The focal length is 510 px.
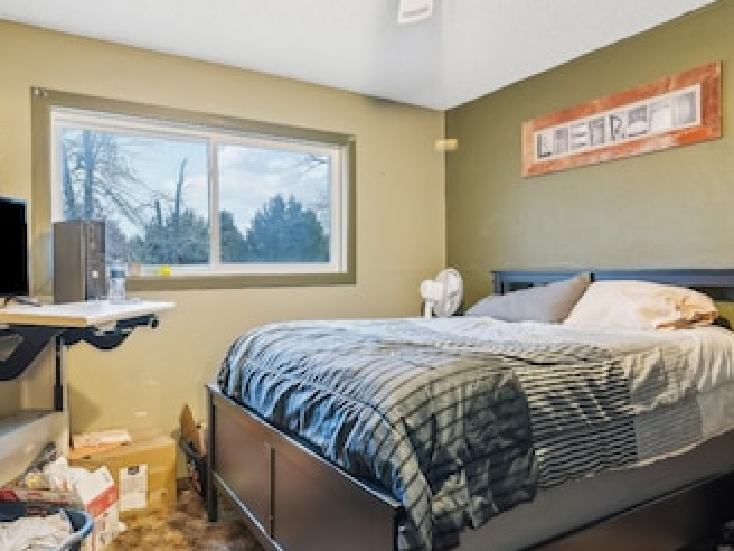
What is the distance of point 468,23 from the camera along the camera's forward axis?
8.70 feet

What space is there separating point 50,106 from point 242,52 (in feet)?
3.44

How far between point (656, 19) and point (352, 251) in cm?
207

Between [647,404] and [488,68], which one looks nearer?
[647,404]

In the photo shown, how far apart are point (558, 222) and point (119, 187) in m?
2.63

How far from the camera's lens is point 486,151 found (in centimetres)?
375

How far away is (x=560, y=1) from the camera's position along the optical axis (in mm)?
2490

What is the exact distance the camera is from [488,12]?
2554 mm

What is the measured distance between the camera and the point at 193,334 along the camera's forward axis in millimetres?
2859

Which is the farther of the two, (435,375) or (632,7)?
(632,7)

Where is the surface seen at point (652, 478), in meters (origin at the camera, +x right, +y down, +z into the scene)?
(0.96, 0.70, 1.88)

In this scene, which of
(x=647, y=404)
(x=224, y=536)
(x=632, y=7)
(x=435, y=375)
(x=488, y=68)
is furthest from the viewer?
(x=488, y=68)

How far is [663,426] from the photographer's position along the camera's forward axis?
1.84 m

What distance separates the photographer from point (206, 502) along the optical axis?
2.37 meters

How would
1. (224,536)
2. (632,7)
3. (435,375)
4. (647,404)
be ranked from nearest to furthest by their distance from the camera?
(435,375)
(647,404)
(224,536)
(632,7)

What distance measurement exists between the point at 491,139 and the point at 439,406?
9.15 feet

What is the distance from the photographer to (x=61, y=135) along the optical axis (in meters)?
2.55

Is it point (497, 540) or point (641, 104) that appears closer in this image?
point (497, 540)

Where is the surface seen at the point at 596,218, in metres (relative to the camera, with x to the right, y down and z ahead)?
(1.29, -0.33, 3.14)

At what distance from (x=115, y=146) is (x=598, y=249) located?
282cm

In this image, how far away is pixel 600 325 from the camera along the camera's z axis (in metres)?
2.61

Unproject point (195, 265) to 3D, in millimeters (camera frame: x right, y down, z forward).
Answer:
(-1049, -60, 2985)

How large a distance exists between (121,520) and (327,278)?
1.81 m
